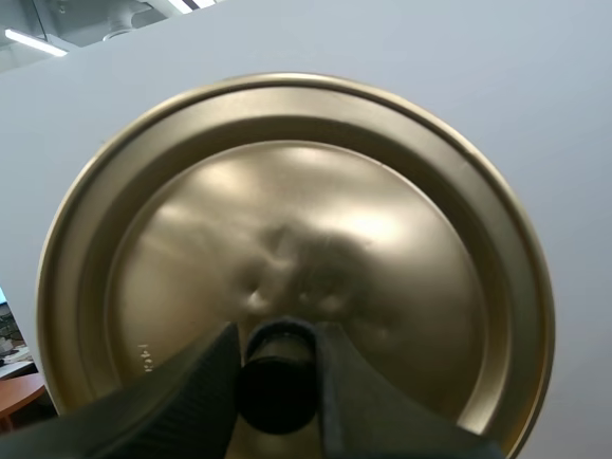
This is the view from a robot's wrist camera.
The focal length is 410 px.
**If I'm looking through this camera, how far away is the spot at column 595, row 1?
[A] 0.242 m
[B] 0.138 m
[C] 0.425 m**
C

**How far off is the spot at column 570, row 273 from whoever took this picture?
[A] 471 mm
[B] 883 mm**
A

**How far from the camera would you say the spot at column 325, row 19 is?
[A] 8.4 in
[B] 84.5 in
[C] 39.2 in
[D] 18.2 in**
D

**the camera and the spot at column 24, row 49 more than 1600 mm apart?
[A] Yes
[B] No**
A

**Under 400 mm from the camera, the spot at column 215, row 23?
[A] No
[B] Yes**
A

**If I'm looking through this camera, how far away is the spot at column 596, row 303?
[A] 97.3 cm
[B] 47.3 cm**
B

